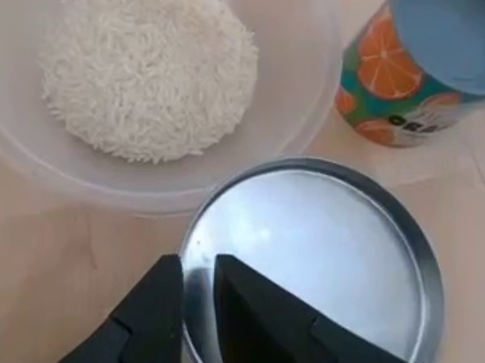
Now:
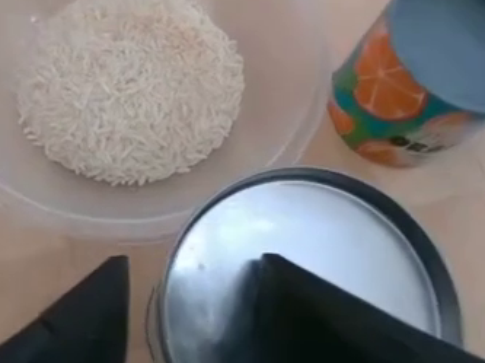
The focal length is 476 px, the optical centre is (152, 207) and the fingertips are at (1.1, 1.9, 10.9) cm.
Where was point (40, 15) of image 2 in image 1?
out of view
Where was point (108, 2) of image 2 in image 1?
out of view
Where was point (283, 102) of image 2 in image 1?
[292, 88]
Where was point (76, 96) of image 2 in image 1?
[98, 75]
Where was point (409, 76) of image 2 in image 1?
[409, 57]
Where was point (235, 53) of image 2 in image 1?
[251, 44]
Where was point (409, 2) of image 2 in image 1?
out of view
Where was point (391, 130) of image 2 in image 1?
[389, 109]
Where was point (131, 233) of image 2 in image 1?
[147, 206]
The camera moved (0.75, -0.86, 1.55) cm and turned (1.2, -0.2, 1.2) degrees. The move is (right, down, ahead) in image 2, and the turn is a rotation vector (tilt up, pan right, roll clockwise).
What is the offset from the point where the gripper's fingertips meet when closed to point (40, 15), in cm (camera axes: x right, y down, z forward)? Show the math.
In image 1: out of view, so can't triangulate
Estimated depth ≈ 22.1 cm
Right of the camera = (x − centre x) × depth ÷ focal length = (40 − 152) × 22.1 ÷ 476 = -5.2 cm
Down from the camera = (y − centre y) × depth ÷ focal length = (15 − 207) × 22.1 ÷ 476 = -8.9 cm
From the fingertips = (right, down, depth) − fingertips = (-5.2, -8.9, 22.1) − (1.1, 1.9, 10.9) = (-6.3, -10.8, 11.2) cm
Between the fingers? no
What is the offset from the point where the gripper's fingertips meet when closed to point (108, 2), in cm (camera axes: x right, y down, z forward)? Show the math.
In image 1: out of view, so can't triangulate
Estimated depth ≈ 22.2 cm
Right of the camera = (x − centre x) × depth ÷ focal length = (108 − 152) × 22.2 ÷ 476 = -2.1 cm
Down from the camera = (y − centre y) × depth ÷ focal length = (2 − 207) × 22.2 ÷ 476 = -9.6 cm
From the fingertips = (right, down, depth) − fingertips = (-2.1, -9.6, 22.2) − (1.1, 1.9, 10.9) = (-3.2, -11.5, 11.3) cm
Between the fingers? no
